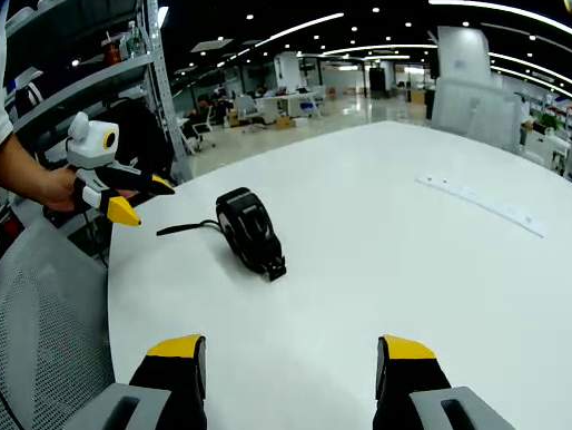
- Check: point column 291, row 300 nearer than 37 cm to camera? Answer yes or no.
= yes
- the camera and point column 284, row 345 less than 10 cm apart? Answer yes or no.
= no
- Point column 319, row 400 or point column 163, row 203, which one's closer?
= point column 319, row 400
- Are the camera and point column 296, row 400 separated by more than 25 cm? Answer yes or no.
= no
